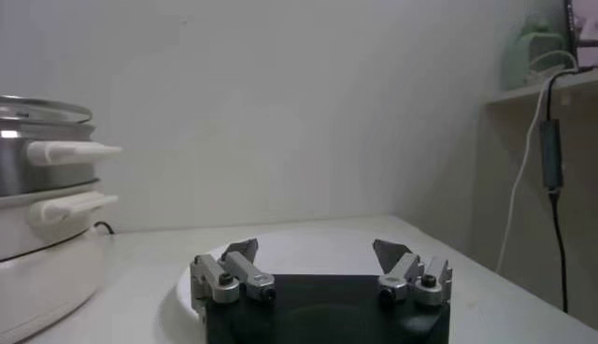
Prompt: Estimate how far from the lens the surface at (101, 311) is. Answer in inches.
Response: The camera is 14.3 in from the surface at (101, 311).

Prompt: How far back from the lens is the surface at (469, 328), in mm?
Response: Around 297 mm.

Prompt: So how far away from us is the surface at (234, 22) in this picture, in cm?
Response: 68.5 cm.

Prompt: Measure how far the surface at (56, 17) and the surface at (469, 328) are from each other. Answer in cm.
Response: approx 90.5 cm

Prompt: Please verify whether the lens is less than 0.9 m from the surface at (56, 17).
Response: yes

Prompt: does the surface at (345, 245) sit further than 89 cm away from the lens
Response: no

